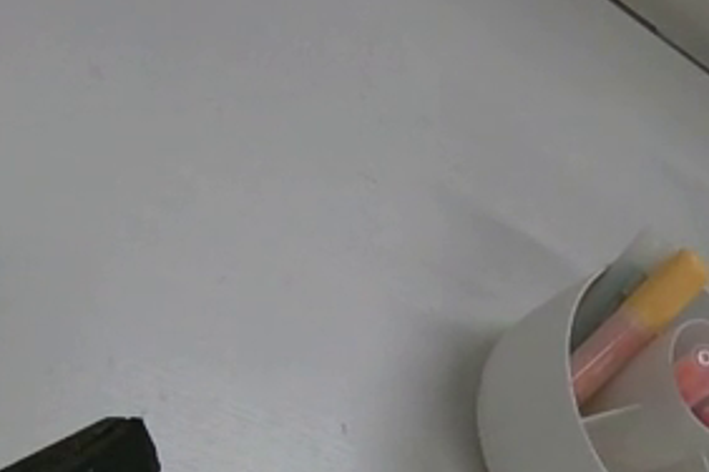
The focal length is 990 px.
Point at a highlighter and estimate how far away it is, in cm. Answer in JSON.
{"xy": [682, 277], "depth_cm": 46.9}
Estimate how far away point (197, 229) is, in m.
0.467
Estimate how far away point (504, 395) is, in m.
0.485
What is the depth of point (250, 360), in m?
0.460
